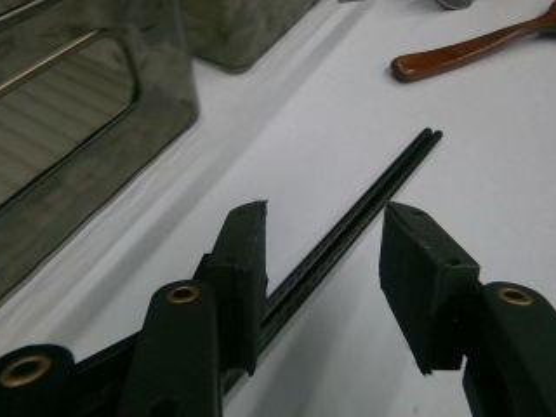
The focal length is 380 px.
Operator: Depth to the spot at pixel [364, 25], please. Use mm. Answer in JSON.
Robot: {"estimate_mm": 235}
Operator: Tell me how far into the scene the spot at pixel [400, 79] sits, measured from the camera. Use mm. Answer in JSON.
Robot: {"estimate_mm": 204}
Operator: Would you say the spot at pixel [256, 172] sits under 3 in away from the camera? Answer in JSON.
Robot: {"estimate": false}
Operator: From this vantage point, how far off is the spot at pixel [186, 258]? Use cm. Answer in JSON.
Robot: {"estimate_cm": 14.8}
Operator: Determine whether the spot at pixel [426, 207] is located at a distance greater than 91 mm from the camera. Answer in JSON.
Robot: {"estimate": true}
